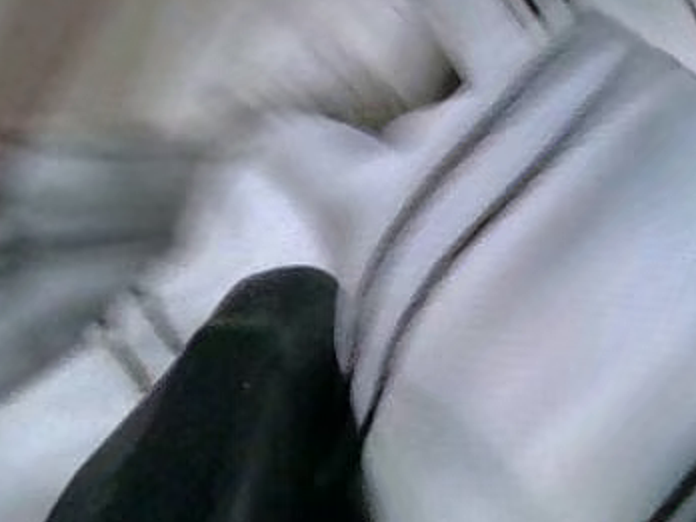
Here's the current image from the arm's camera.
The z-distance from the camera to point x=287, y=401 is 2.6 inches.
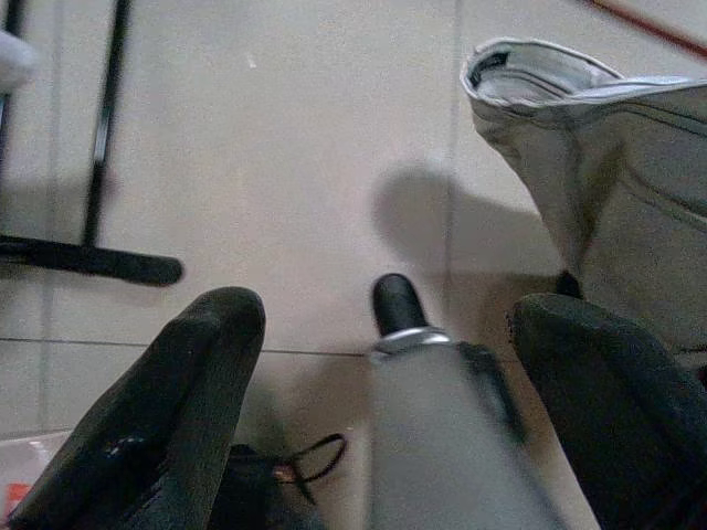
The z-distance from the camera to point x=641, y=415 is 2.5 inches.
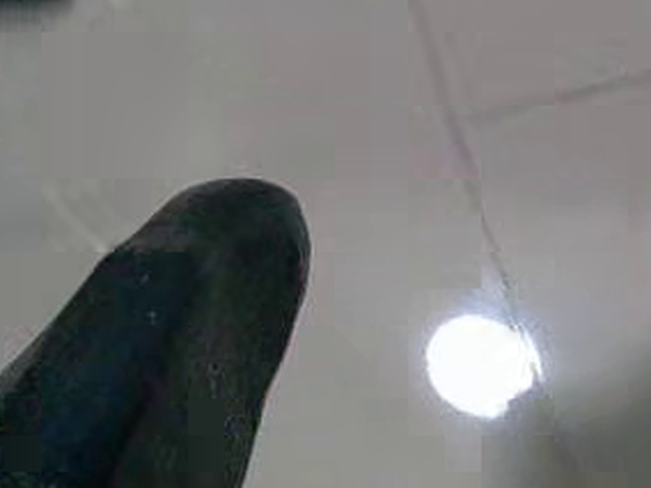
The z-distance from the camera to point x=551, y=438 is 30.4 inches.
